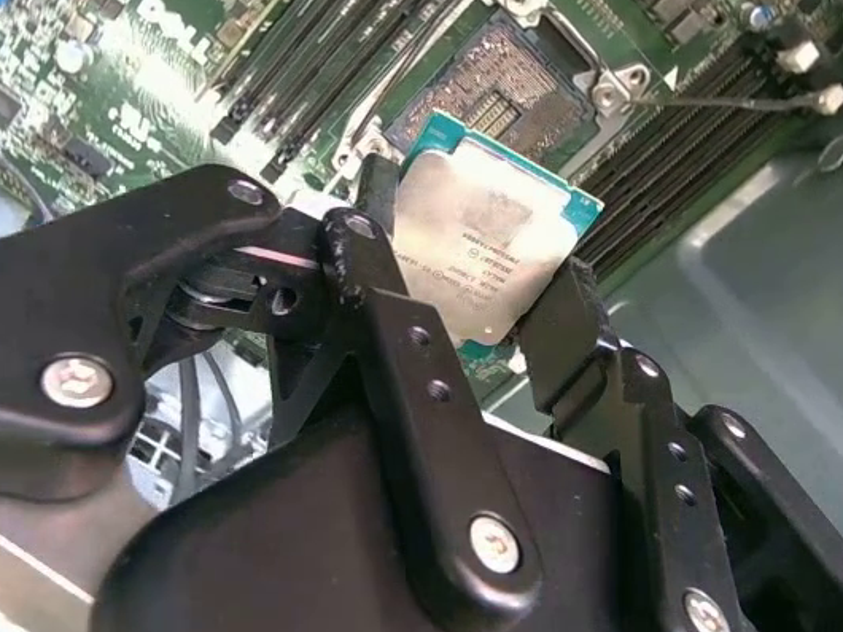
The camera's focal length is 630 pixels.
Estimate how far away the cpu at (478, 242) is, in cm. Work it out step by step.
Real span ≈ 4.1 cm
Endpoints: (397, 195), (547, 282)
Span in pixels = √((547 - 397)² + (282 - 195)²) = 173 px
Distance from the camera = focal length × real span / span in pixels = 630 × 4.1 / 173 = 14.9 cm
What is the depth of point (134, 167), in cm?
23.4
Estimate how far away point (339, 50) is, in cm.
21.5
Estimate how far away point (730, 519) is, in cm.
10.3
